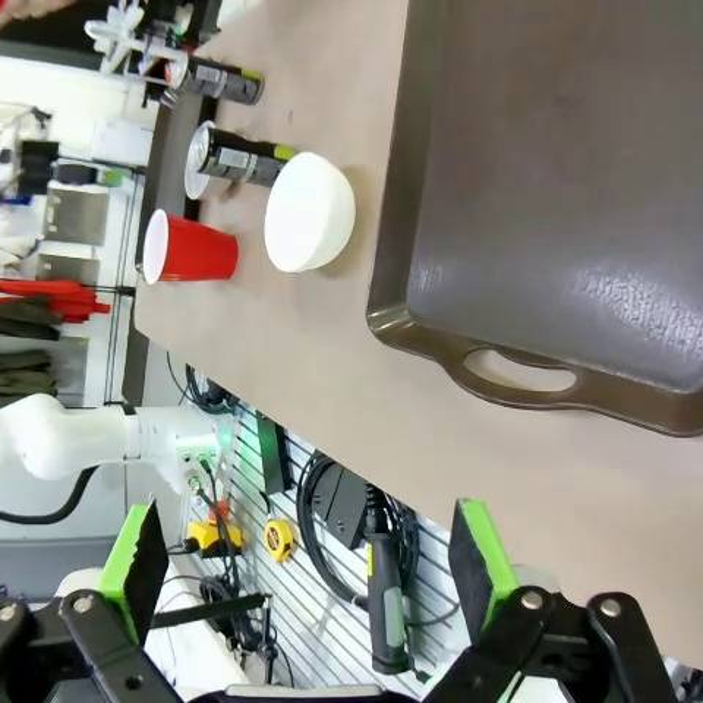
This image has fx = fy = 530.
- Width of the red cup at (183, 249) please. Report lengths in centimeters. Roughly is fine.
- 8 cm.
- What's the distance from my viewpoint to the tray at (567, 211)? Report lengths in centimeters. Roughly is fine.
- 29 cm.
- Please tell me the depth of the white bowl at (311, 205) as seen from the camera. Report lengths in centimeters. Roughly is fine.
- 46 cm.
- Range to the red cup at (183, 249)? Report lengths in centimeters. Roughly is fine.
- 65 cm.
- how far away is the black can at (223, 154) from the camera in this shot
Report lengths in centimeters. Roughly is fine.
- 53 cm.
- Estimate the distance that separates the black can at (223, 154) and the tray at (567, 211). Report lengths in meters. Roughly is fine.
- 0.36 m.
